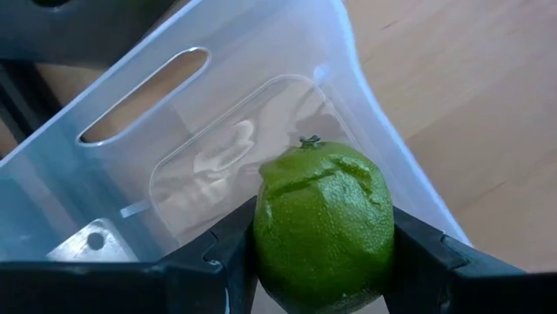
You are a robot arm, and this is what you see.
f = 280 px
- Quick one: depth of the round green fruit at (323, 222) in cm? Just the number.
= 7.4
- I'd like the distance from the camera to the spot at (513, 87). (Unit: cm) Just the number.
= 14.3
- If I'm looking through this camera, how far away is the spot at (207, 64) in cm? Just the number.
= 15.8
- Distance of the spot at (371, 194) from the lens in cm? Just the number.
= 7.8
